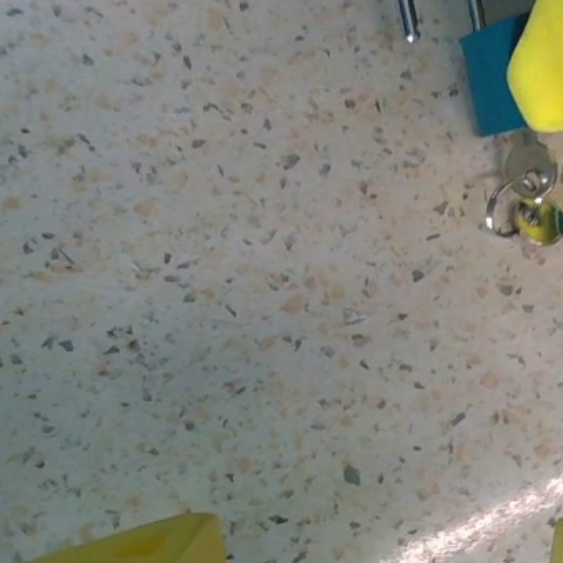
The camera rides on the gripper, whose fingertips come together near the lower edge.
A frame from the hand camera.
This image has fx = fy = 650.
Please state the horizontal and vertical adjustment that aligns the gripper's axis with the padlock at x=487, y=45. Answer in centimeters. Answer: 2.2 centimeters right and 6.0 centimeters up.
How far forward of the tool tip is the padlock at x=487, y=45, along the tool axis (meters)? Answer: 0.092 meters.
